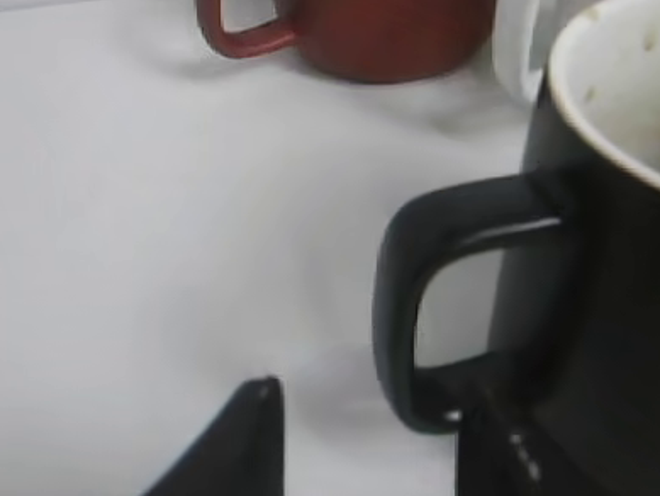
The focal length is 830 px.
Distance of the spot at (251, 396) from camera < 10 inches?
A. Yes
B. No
A.
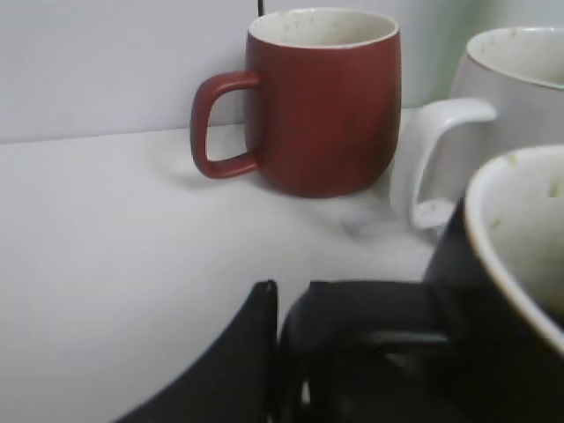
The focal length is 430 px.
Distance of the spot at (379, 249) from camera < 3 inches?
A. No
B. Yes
A.
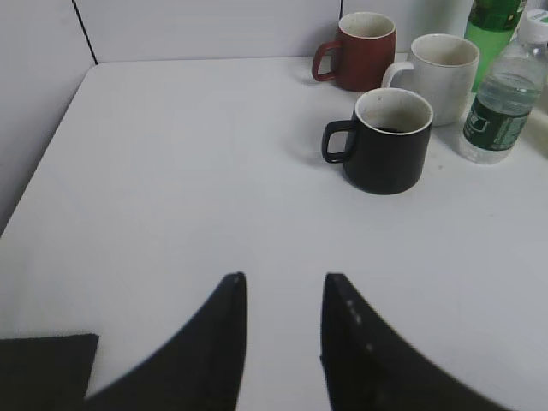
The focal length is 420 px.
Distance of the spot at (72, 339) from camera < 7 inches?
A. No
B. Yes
A.
